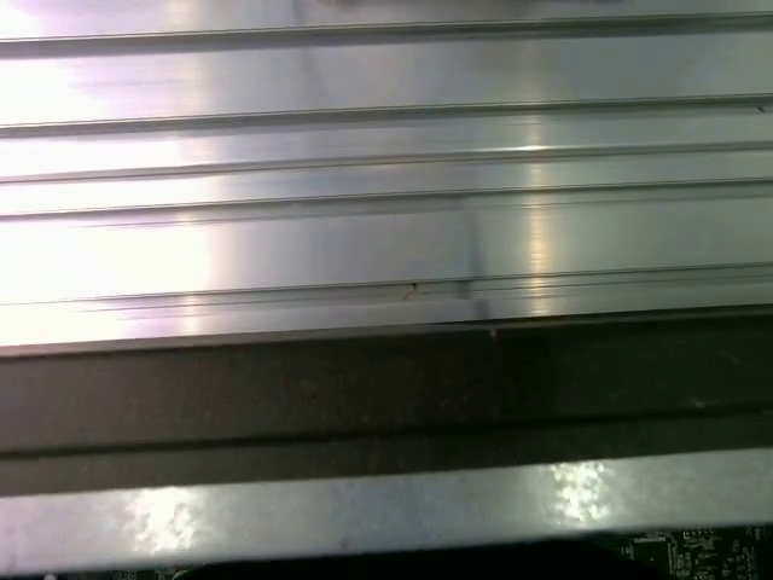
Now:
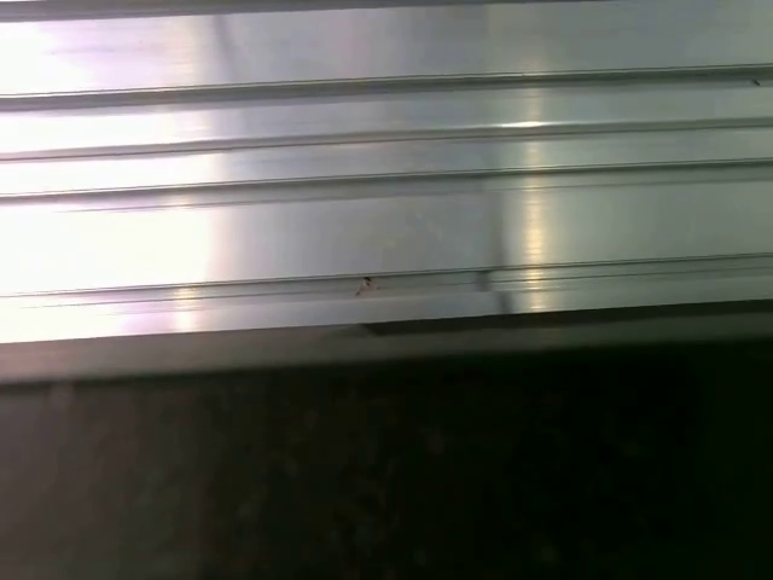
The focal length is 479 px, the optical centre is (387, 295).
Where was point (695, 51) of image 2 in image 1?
[706, 82]
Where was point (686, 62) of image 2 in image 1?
[698, 92]
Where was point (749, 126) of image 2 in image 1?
[754, 148]
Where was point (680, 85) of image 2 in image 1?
[693, 112]
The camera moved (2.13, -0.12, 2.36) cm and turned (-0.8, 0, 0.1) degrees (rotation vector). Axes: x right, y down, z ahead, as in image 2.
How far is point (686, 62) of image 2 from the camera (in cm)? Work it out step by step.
Same point in image 1: (698, 92)
Lens distortion: small
Corrected for the turn = (698, 92) rotated by (0.8, 0, -0.1) degrees = (700, 84)
Disparity in y = 84 - 62 = 22 px
Pixels from centre = 84 - 295 = -211 px
Depth = (focal length * move down - pixels from centre * move ahead) / disparity = (479 * (-0.12) - (-211) * 2.36) / 22 = (-57.48 - (-497.96)) / 22 = 440.48 / 22 = 20.0 cm
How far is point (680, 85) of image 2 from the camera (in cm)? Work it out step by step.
Same point in image 1: (693, 112)
Lens distortion: small
Corrected for the turn = (693, 112) rotated by (0.8, 0, -0.1) degrees = (694, 104)
Disparity in y = 104 - 85 = 19 px
Pixels from centre = 104 - 295 = -191 px
Depth = (focal length * move down - pixels from centre * move ahead) / disparity = (479 * (-0.12) - (-191) * 2.36) / 19 = (-57.48 - (-450.76)) / 19 = 393.28 / 19 = 20.7 cm
